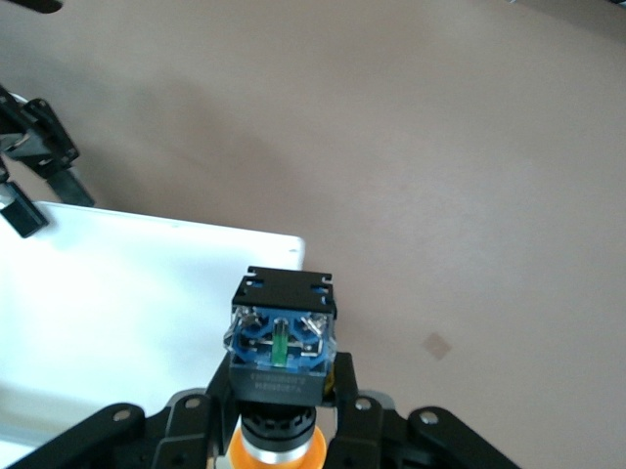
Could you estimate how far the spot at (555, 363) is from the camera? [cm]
45.2 cm or so.
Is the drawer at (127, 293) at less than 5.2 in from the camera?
No.
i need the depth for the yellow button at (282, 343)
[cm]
About 12.3 cm from the camera.
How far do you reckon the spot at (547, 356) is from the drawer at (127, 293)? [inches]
Just about 18.4 in.
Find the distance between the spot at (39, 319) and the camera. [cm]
Around 32.2 cm.
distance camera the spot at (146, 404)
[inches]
Approximately 12.6 in.
